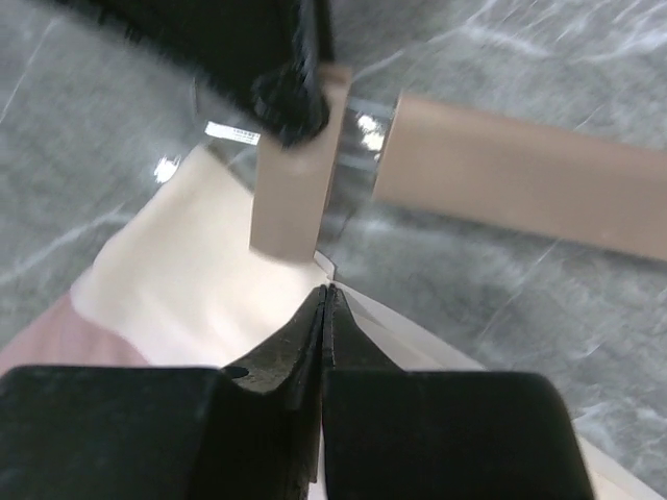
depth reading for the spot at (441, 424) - 3.1 centimetres.
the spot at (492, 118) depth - 10.0 centimetres.
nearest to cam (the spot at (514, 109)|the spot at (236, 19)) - The spot at (236, 19).
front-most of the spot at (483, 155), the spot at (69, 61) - The spot at (483, 155).
